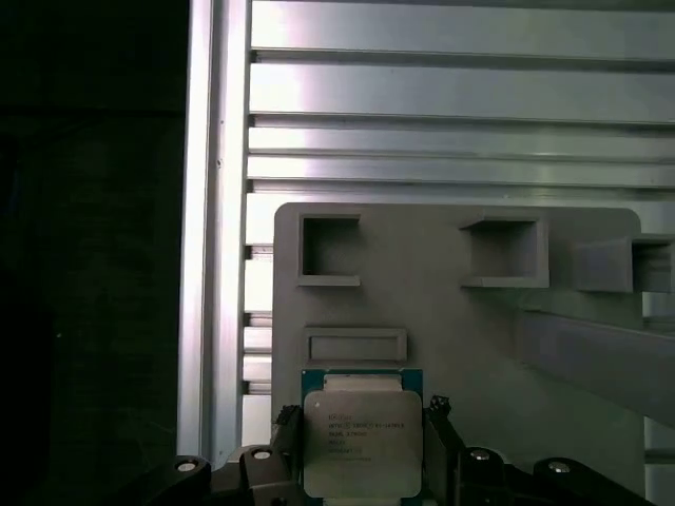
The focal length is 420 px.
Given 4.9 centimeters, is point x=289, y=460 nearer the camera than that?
no

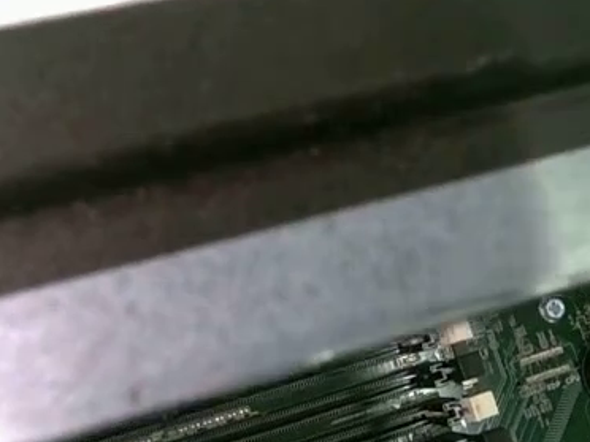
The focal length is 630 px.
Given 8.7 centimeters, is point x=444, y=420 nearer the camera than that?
no

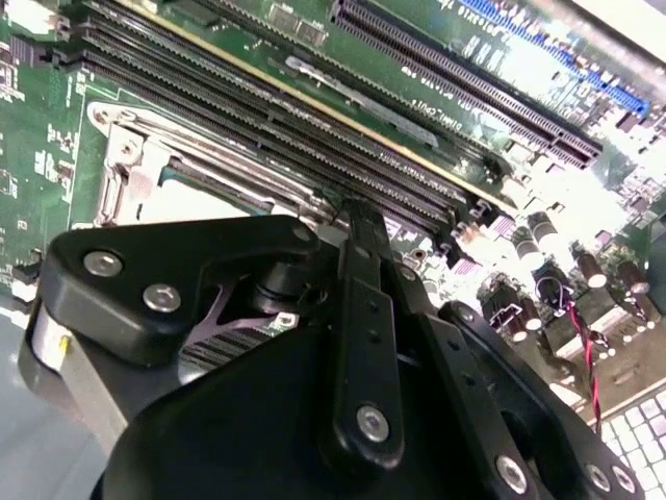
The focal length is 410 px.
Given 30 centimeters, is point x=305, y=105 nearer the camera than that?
yes

